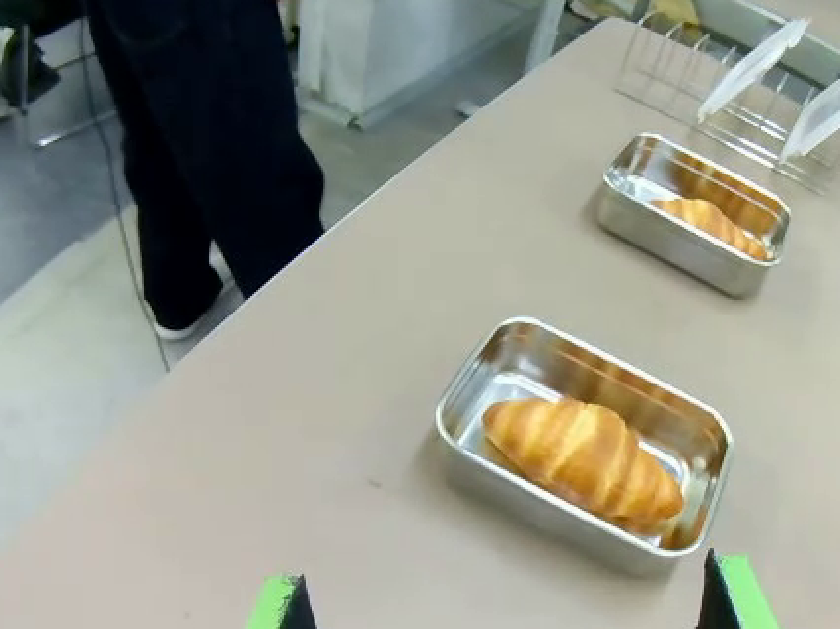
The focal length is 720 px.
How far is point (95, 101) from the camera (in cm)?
209.0
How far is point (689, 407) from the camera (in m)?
0.48
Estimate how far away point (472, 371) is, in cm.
47.5
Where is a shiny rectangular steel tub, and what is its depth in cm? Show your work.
Pixel: (525, 361)
Edges: (454, 382), (715, 512)
Span in pixels = √((715 − 454)² + (512 − 382)²) = 292 px
True span ≈ 18.9 cm
Distance = focal length × true span / span in pixels = 720 × 18.9 / 292 = 46.6 cm
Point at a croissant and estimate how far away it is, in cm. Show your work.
Pixel: (568, 446)
Edges: (492, 406), (681, 501)
Span in pixels = √((681 − 492)² + (501 − 406)²) = 212 px
True span ≈ 14.3 cm
Distance = focal length × true span / span in pixels = 720 × 14.3 / 212 = 48.6 cm
